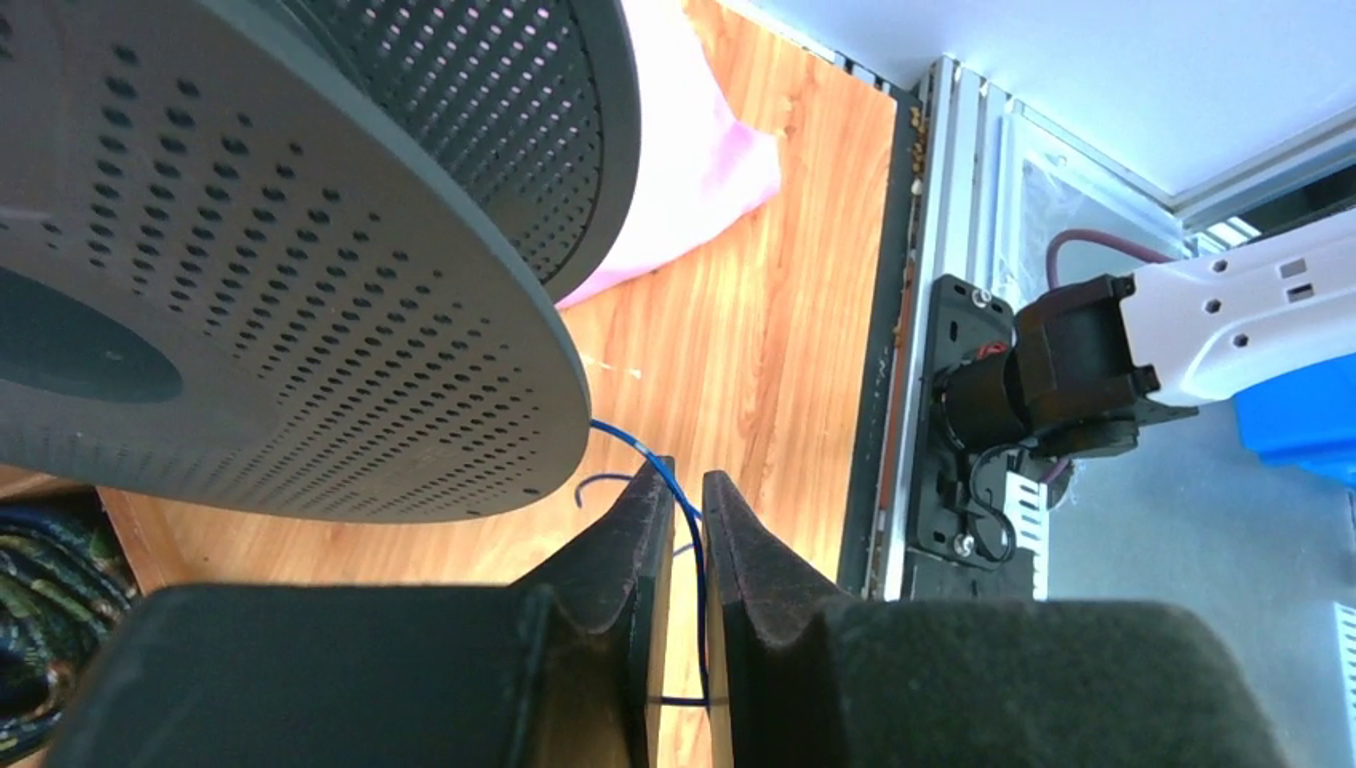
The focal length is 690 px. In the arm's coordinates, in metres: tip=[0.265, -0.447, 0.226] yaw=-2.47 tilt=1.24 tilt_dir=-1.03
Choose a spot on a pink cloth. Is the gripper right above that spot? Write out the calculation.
Pink cloth: pixel (709, 176)
Where the gripper would land: (529, 564)
Offset right in the image ≈ 0.082 m
Offset up in the image ≈ 0.231 m
Image right, in the arm's axes = (cos(yaw), sin(yaw)) = (cos(-2.47), sin(-2.47)) = (-0.783, -0.622)
Image up, in the arm's axes = (-sin(yaw), cos(yaw)) = (0.622, -0.783)
Move = offset right * image right + offset up * image up = 0.082 * (-0.783, -0.622) + 0.231 * (0.622, -0.783) = (0.079, -0.232) m
Target = tip + move = (0.265, -0.447) + (0.079, -0.232) = (0.344, -0.679) m
Distance to move = sqrt(0.079^2 + (-0.232)^2) = 0.245 m
Lined up (within 0.02 m)? 0.245 >= 0.02, so no
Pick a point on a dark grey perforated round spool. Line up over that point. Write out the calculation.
Dark grey perforated round spool: pixel (261, 247)
Where the gripper would land: (529, 564)
Offset right in the image ≈ -0.074 m
Offset up in the image ≈ 0.008 m
Image right, in the arm's axes = (cos(yaw), sin(yaw)) = (cos(-2.47), sin(-2.47)) = (-0.783, -0.622)
Image up, in the arm's axes = (-sin(yaw), cos(yaw)) = (0.622, -0.783)
Move = offset right * image right + offset up * image up = -0.074 * (-0.783, -0.622) + 0.008 * (0.622, -0.783) = (0.063, 0.040) m
Target = tip + move = (0.265, -0.447) + (0.063, 0.040) = (0.328, -0.407) m
Distance to move = sqrt(0.063^2 + 0.040^2) = 0.075 m
Lined up to begin with (within 0.02 m)? 0.075 >= 0.02, so no
